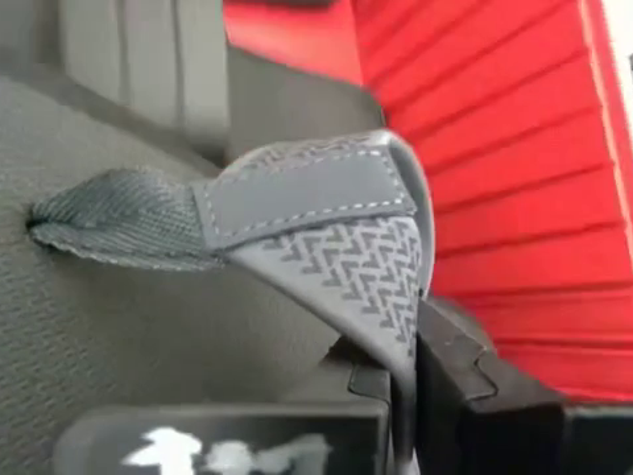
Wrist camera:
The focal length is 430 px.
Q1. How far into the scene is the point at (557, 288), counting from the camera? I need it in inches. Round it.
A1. 9

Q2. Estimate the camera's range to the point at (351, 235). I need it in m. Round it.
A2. 0.08

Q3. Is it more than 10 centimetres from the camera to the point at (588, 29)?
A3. yes

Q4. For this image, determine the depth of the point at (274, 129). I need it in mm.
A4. 299

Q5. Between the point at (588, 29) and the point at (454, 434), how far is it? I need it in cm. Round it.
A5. 24

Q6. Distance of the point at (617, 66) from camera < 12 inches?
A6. yes

